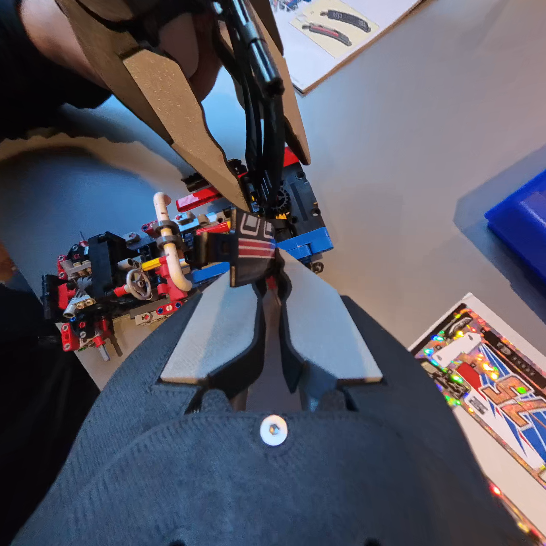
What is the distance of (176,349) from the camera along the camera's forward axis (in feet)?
0.24

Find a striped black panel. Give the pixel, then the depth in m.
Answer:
[252, 251], 0.086 m

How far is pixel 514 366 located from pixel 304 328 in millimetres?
191

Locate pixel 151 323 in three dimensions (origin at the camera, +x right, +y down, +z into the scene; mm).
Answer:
(-113, 47, 212)

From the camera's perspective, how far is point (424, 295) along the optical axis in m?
0.18

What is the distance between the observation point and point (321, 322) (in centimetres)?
8.3

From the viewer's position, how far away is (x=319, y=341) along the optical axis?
75mm

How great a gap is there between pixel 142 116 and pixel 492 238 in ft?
0.86

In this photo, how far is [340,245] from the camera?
0.20 metres

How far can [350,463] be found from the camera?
0.04 m

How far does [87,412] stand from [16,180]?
29.5 cm

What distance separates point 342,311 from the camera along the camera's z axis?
3.44 inches

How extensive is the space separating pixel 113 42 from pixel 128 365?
0.15 metres

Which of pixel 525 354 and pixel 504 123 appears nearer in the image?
pixel 525 354

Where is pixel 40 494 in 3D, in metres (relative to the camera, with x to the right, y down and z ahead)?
(-0.239, 0.228, 0.236)

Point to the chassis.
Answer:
(124,280)

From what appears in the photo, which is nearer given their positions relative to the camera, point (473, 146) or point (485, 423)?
point (485, 423)

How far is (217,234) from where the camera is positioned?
2.75 inches

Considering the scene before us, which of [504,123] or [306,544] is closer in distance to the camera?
[306,544]
